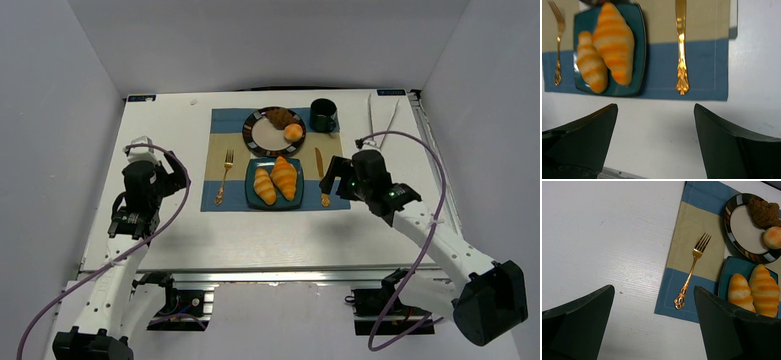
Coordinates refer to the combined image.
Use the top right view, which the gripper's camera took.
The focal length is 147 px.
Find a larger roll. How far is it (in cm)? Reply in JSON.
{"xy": [614, 42], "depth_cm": 25.4}
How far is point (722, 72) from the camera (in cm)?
24.4
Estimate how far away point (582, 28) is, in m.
0.318
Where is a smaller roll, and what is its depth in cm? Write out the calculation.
Position in the image: (590, 69)
Endpoints: (578, 38), (603, 91)
Apparent size = √((603 − 578)² + (91 − 38)²) = 59 px
Real size ≈ 12.0 cm
Distance = focal length × real size / apparent size = 147 × 12.0 / 59 = 29.9 cm
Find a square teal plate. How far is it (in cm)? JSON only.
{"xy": [640, 33], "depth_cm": 27.1}
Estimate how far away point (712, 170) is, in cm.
9.9
